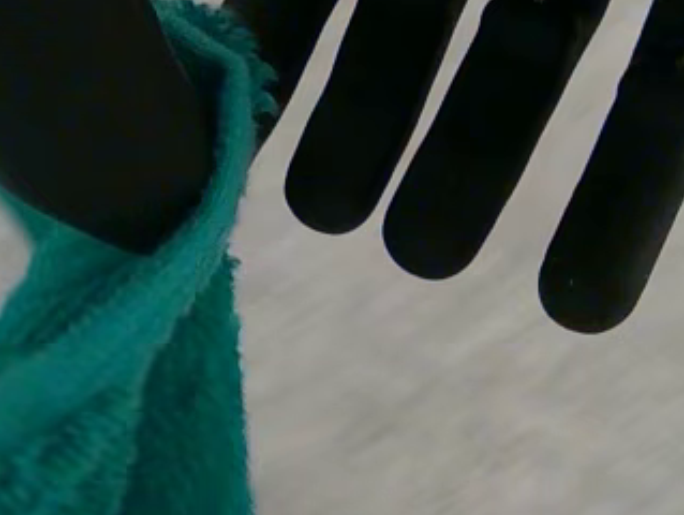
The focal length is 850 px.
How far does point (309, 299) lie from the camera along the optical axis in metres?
0.54

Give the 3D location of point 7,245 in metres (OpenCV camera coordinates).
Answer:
(-0.210, -0.007, 0.527)

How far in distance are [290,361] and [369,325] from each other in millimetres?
56

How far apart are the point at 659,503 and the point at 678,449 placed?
0.04 metres

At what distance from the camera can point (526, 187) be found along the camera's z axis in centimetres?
54.6

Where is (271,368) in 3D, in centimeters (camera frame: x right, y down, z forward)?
(-4.5, 7.1, 53.9)

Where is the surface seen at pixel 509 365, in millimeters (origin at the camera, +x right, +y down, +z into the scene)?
(108, 70, 546)

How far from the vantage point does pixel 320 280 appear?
541mm

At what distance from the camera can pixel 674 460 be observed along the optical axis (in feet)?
1.79

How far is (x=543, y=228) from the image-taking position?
0.55 meters

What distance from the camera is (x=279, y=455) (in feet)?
1.77

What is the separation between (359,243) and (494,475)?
6.87 inches

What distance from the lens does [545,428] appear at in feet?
1.79

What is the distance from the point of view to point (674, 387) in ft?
1.79

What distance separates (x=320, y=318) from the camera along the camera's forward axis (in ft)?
1.77

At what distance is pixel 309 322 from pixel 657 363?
0.742ft
